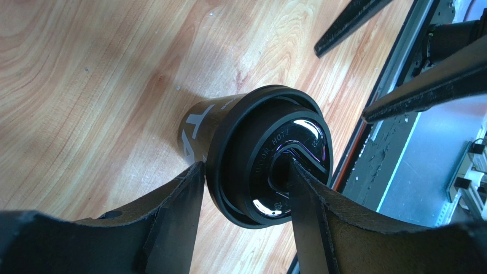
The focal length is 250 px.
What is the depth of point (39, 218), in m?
0.04
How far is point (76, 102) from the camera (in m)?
0.17
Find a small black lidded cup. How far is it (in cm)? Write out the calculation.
Location: (269, 154)
Opposite edges: (243, 94), (273, 224)
Apparent size = √((273 − 243)² + (224 − 94)²) = 133 px
Physical size ≈ 7.5 cm
Distance = focal length × physical size ÷ apparent size = 250 × 7.5 ÷ 133 = 14.1 cm
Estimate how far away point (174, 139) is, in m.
0.21
